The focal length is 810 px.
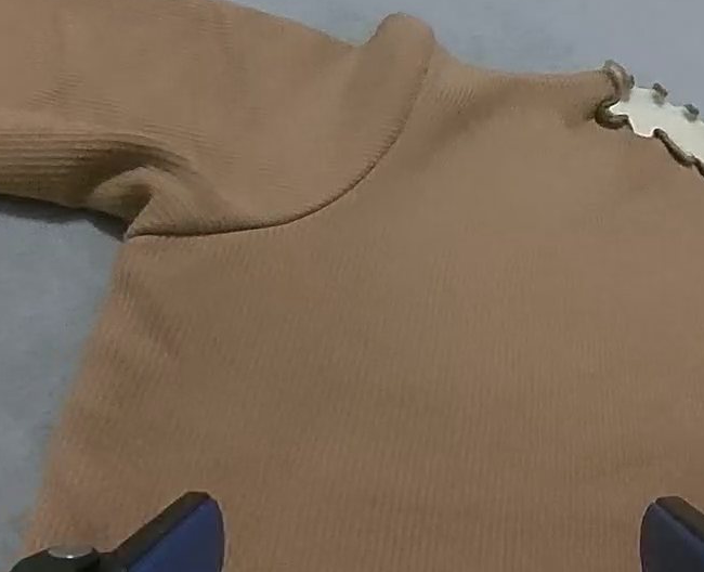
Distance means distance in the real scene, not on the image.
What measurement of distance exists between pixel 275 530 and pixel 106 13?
0.615 feet

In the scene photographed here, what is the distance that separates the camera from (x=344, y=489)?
19.0 centimetres

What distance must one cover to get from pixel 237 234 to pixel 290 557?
8.8 centimetres

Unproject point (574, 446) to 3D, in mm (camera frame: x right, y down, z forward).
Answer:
(63, 45, 220)

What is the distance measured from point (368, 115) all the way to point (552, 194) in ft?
0.245

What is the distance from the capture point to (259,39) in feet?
0.921

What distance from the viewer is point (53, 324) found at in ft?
0.645

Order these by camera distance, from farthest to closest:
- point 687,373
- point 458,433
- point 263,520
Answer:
point 687,373
point 458,433
point 263,520

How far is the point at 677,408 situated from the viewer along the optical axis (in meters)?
0.242

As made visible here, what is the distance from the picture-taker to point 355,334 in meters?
0.218

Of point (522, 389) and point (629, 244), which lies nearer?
point (522, 389)

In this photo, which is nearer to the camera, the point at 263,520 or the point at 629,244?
the point at 263,520

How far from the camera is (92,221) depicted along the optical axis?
0.220 meters

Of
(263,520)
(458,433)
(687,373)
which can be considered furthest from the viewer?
(687,373)

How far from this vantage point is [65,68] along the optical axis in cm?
24.4

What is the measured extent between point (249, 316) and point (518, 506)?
8.5 centimetres

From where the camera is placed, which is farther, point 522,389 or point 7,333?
point 522,389

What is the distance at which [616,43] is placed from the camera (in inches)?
15.96

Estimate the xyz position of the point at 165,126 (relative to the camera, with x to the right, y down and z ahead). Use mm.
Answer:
(-58, -49, 241)

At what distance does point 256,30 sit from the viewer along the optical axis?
0.929 feet

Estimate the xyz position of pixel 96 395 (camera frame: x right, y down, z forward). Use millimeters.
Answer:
(-59, 25, 178)

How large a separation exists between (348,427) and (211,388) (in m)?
0.036
